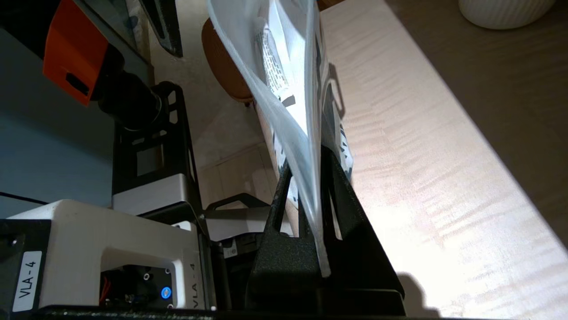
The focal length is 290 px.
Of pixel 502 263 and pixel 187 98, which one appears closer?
pixel 502 263

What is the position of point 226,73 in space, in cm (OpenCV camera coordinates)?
(-17.7, -25.8, 85.0)

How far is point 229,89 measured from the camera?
82.2cm

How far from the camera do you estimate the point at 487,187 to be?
10.18 inches

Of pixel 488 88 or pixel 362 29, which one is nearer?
pixel 488 88

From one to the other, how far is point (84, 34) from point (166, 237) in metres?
0.298

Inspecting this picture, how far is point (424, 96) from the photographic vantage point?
0.311 metres

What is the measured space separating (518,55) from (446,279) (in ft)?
0.806

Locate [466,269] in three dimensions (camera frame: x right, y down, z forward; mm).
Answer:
(153, 93, 239)

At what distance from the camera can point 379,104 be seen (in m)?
0.323

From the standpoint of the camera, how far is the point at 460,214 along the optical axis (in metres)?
0.257

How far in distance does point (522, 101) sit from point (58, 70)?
57.3 centimetres

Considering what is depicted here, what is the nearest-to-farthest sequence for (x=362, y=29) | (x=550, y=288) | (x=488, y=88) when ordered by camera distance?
(x=550, y=288) → (x=488, y=88) → (x=362, y=29)

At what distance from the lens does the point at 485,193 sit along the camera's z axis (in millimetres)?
258

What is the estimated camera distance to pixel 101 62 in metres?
0.422

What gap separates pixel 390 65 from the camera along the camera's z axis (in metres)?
0.338

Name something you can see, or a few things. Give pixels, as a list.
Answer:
- film [284,89]

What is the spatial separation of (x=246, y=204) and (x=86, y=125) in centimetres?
66.1
